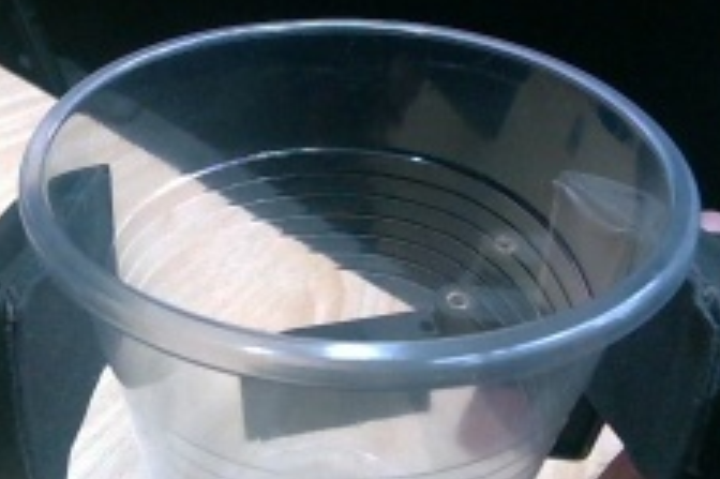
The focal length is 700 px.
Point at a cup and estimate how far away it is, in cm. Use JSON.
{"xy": [406, 204], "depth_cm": 13.4}
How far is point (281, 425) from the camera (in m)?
0.068
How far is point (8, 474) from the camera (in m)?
0.079
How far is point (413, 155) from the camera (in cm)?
13.0
